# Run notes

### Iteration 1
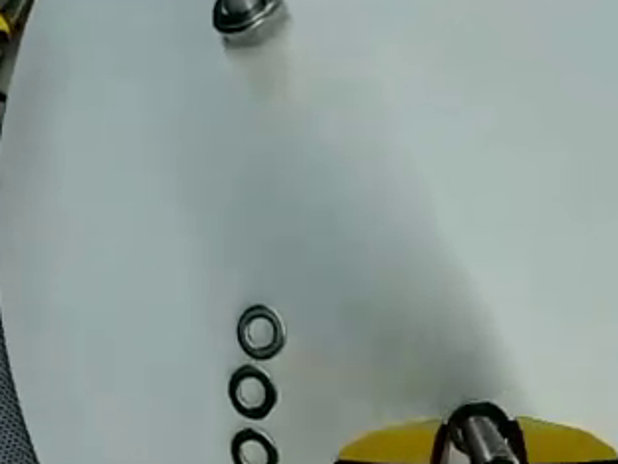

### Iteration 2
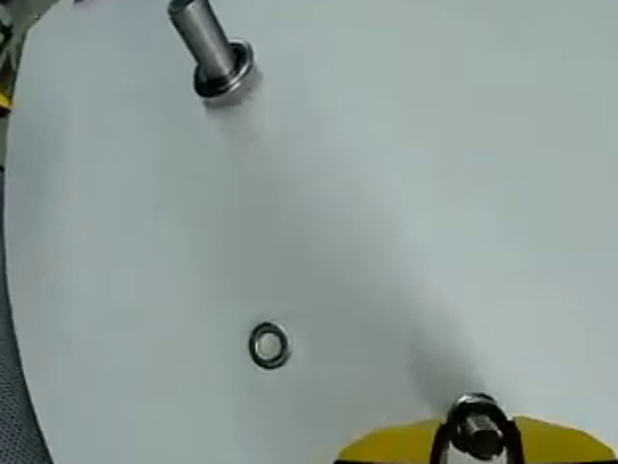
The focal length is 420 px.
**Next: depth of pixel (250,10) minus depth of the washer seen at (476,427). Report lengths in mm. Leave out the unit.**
146

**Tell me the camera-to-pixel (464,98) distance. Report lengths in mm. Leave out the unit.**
186

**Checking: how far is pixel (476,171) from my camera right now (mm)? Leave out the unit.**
171

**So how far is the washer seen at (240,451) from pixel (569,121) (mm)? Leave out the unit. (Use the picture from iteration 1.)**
180

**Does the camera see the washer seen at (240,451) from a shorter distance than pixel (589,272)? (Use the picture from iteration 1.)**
no

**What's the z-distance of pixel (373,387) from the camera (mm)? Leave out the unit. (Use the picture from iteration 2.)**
155

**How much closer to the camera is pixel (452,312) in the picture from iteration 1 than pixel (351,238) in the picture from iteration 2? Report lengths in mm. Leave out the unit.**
46

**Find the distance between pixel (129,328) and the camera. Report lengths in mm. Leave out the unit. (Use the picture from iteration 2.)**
198

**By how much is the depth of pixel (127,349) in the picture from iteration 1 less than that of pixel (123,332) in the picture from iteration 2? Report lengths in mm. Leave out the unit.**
33

